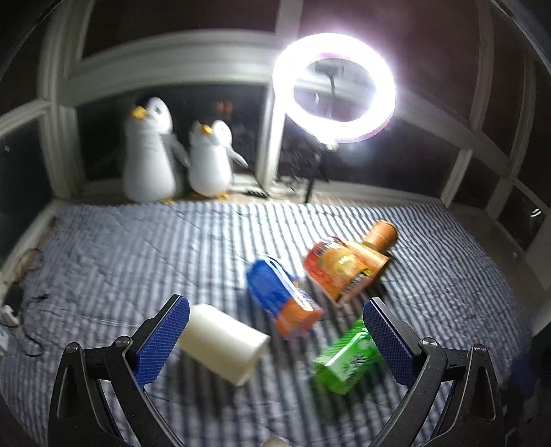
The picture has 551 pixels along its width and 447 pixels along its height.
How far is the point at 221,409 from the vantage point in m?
0.192

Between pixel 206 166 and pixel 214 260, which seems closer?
pixel 214 260

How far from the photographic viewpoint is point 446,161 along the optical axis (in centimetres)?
72.0

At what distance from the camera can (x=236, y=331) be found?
0.219 meters

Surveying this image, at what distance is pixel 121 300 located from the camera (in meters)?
0.278

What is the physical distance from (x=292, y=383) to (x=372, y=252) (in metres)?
0.265

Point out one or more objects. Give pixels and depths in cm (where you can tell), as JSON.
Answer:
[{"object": "blue-and-orange bottle", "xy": [281, 298], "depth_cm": 28.0}, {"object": "ring light", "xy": [333, 88]}, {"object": "orange-labelled bottle", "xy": [339, 271], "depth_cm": 31.1}, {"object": "striped bed cover", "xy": [121, 268], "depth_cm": 32.7}, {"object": "cream cup", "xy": [224, 347], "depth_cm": 20.3}]

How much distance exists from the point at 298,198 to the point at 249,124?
26.7cm

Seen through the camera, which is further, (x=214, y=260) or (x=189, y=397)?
(x=214, y=260)

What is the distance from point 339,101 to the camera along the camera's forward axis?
48.9 cm

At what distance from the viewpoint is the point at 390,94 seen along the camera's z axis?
0.322 m

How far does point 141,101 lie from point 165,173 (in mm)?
206

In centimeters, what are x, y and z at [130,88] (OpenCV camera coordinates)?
(-40.5, -40.6, 37.4)

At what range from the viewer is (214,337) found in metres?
0.210

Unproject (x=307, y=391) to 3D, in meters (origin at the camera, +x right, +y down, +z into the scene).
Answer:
(0.042, 0.210, 0.226)

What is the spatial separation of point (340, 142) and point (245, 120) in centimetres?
31.7

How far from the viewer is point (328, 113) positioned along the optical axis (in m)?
0.442

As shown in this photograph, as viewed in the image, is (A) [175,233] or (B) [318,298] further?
(A) [175,233]
